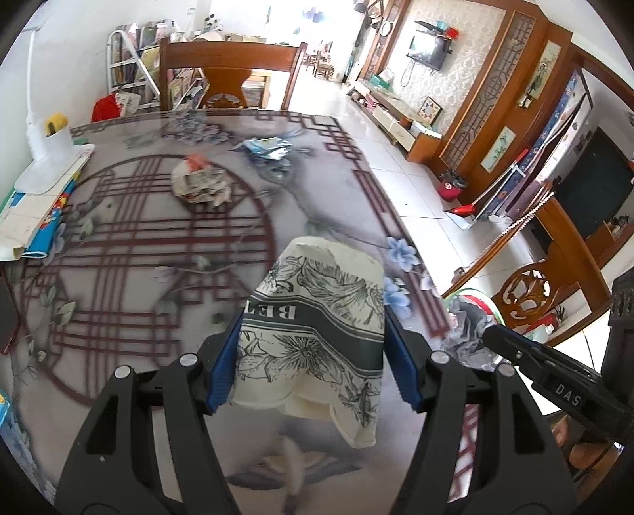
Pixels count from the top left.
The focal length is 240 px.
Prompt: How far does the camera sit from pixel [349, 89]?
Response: 3.529 metres

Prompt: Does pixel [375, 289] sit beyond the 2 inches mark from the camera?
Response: Yes

